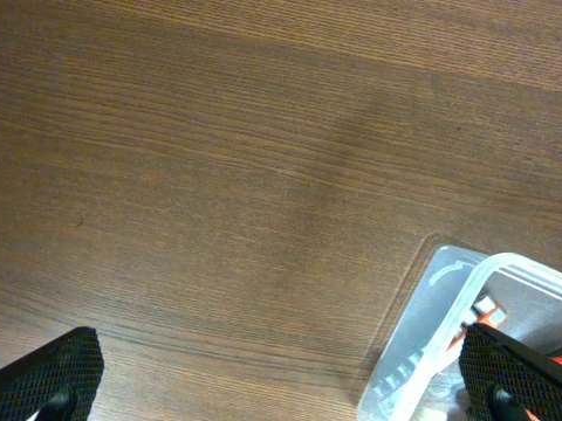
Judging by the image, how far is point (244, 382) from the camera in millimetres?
325

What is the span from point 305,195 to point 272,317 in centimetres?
10.6

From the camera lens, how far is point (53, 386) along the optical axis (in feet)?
0.250

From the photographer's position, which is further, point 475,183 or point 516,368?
point 475,183

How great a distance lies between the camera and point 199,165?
31.3 cm

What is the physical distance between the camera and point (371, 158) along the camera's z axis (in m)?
0.304

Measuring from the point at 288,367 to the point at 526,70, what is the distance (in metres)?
0.306

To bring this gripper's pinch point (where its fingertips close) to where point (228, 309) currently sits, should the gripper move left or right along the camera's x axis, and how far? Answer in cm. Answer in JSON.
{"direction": "left", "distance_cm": 4.4}

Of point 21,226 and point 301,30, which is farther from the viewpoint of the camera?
point 21,226

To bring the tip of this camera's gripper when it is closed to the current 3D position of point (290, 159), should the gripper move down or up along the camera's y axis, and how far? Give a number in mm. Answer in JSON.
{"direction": "up", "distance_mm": 75}

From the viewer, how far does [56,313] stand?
1.085 feet

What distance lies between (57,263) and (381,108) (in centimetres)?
30.1

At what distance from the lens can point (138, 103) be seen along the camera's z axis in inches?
12.30

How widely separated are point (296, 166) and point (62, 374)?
24.7 cm

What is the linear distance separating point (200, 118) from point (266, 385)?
23.1 cm

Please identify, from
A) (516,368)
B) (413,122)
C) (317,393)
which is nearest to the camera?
(516,368)

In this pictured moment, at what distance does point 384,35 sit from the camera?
0.296 meters

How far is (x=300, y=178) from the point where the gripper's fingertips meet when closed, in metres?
0.223

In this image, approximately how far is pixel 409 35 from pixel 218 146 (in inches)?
6.86

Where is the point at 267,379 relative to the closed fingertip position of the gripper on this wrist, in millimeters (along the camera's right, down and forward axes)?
(-11, 110, 228)

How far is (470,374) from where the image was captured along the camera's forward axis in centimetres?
9.2

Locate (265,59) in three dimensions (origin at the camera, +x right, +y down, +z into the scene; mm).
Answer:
(-13, -121, 303)

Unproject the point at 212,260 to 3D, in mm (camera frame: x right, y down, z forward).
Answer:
(-57, 41, 318)

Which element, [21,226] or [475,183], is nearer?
[475,183]

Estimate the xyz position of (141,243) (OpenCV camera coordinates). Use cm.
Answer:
(-11.8, 2.8, 32.1)

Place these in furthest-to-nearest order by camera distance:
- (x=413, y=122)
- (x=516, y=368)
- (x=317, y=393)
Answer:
(x=317, y=393), (x=413, y=122), (x=516, y=368)

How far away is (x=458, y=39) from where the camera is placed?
0.293m
